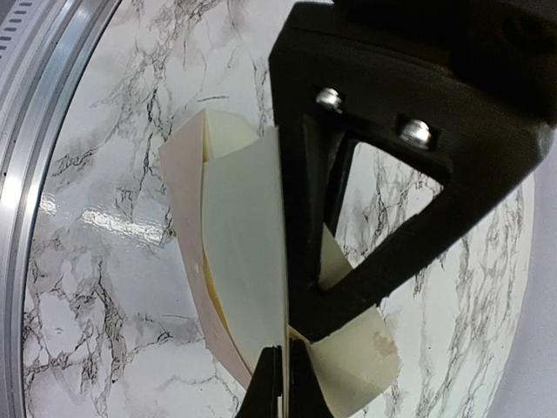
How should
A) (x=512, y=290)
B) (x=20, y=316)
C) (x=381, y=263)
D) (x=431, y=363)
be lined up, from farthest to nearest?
(x=512, y=290), (x=431, y=363), (x=20, y=316), (x=381, y=263)

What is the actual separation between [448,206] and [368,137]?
0.030 meters

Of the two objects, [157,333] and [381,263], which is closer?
[381,263]

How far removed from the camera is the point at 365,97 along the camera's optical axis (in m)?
0.057

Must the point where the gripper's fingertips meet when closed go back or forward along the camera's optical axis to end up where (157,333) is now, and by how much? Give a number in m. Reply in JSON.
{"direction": "forward", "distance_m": 0.127}

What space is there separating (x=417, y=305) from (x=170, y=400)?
10.95 inches

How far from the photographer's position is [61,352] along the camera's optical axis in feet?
0.632

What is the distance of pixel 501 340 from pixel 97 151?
0.620 metres

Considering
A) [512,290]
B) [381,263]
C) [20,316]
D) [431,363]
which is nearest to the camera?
[381,263]

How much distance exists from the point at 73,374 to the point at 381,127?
28.7 cm

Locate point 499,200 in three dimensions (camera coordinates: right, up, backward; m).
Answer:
(0.043, 0.001, -0.046)

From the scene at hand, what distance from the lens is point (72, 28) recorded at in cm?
20.7

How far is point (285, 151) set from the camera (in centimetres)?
7.5

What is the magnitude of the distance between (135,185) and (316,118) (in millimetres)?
194

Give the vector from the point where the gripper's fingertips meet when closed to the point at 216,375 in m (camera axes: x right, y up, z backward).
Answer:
(-0.050, -0.097, -0.140)

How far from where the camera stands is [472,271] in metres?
0.341

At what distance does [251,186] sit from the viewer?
0.304 ft

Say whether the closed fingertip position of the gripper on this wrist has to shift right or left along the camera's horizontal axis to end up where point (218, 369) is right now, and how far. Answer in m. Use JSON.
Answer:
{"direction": "left", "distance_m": 0.047}

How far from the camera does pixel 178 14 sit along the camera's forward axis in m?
0.239

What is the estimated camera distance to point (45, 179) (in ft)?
0.652

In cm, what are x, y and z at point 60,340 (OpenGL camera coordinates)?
(-17.8, -11.2, -19.4)

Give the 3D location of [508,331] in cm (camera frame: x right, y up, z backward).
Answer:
(41.6, -21.7, -38.0)

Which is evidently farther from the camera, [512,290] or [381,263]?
[512,290]

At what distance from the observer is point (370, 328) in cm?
7.5

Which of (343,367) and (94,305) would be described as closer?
(343,367)

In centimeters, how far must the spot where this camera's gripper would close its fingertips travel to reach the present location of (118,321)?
17.8
